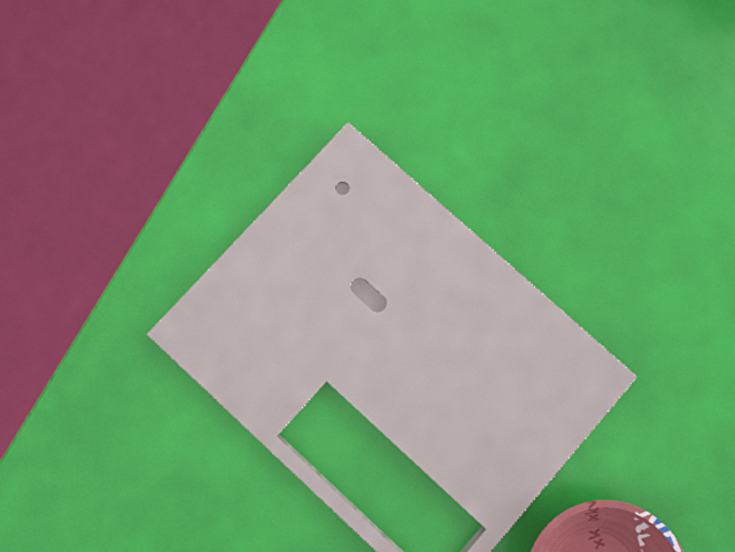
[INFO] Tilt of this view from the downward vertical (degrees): 7
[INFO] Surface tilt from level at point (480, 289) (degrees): 0
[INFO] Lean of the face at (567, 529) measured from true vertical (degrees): 43
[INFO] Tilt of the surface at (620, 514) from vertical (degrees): 41
